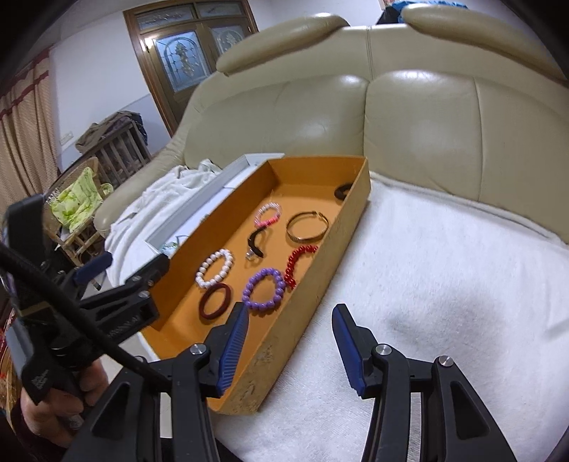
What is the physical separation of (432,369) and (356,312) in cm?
15.0

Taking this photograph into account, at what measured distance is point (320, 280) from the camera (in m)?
0.223

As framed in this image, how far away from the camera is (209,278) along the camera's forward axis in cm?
31.1

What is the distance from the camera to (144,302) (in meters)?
0.112

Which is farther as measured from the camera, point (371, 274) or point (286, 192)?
point (286, 192)

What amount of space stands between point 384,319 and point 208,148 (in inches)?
28.24

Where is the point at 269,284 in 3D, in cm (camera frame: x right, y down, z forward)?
(-2.3, 4.1, 26.9)

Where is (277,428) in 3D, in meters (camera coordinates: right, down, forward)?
(-0.010, 0.167, 0.156)

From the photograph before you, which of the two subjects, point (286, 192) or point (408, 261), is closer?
point (408, 261)

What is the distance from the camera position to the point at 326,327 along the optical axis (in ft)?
0.702

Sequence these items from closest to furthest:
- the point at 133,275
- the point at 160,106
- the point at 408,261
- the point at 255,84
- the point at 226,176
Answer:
the point at 133,275 → the point at 408,261 → the point at 226,176 → the point at 255,84 → the point at 160,106

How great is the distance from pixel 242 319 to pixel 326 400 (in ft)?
0.425

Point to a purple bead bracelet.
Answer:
[264,288]

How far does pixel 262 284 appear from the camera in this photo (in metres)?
0.272

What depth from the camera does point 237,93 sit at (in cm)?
65.0

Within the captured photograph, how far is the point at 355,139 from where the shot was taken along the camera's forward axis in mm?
416

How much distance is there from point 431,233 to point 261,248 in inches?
9.58

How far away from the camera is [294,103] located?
18.21 inches
